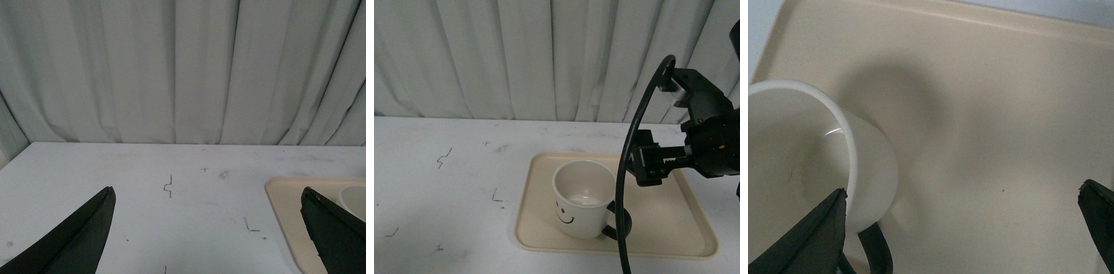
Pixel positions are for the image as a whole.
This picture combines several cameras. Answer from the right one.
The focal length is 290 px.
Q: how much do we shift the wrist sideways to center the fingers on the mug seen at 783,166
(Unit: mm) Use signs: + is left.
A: +118
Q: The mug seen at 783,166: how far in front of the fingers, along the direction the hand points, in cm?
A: 9.5
